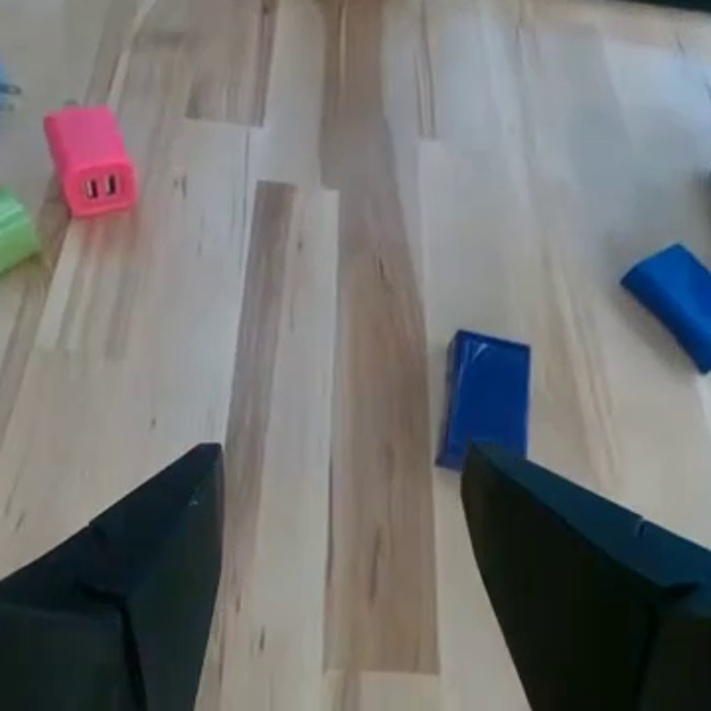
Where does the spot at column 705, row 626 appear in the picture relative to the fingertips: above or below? below
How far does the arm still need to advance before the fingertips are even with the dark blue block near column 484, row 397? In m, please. 0.152 meters
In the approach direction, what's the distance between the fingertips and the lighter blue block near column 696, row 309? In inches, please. 7.9 inches
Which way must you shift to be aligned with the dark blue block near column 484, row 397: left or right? right
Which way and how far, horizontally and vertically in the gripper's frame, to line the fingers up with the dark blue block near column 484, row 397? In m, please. right by 0.070 meters and down by 0.055 meters
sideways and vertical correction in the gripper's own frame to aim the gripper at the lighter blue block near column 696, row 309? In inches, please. right by 7.3 inches and down by 1.2 inches
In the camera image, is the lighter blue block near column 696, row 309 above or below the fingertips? above
